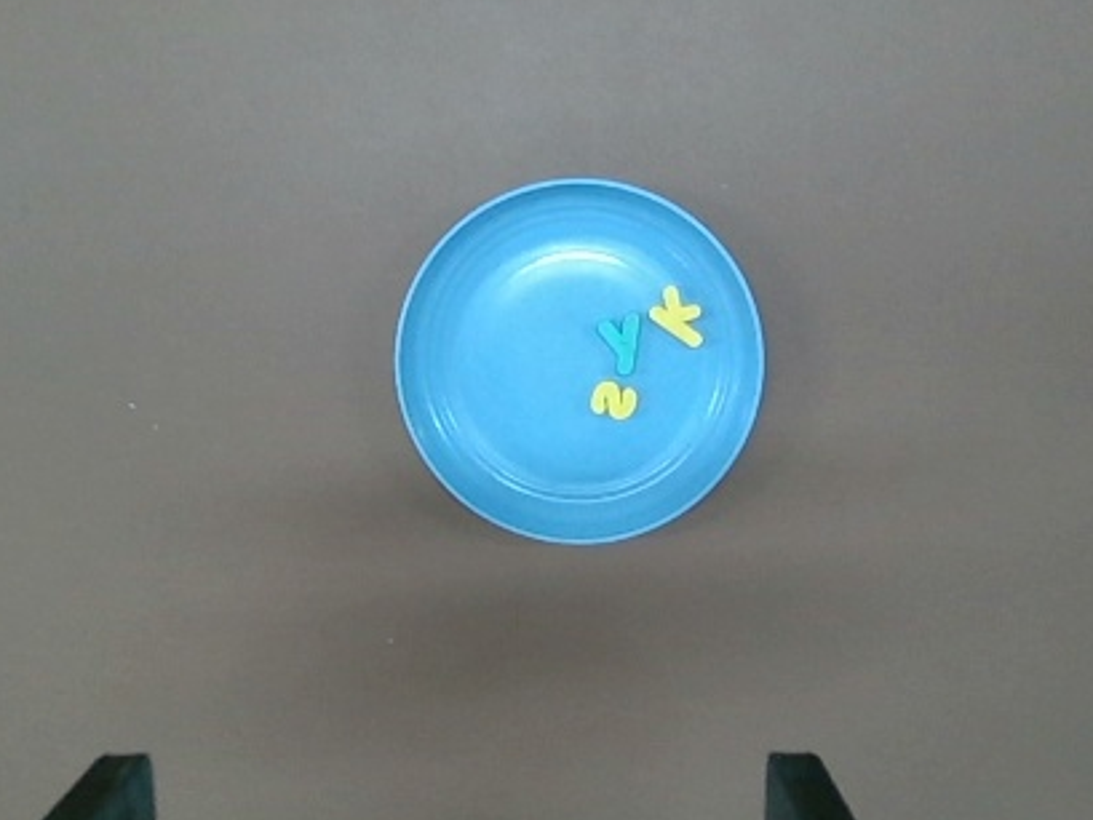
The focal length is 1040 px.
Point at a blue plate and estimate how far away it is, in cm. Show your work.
Location: (578, 401)
Edge pixels: (450, 490), (707, 233)
Apparent span = √((707 - 450)² + (490 - 233)²) = 363 px
Actual span ≈ 19.7 cm
Depth = focal length × actual span / apparent span = 1040 × 19.7 / 363 = 56.4 cm
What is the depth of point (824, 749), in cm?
60.6
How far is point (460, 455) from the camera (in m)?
0.575
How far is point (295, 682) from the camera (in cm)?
61.5
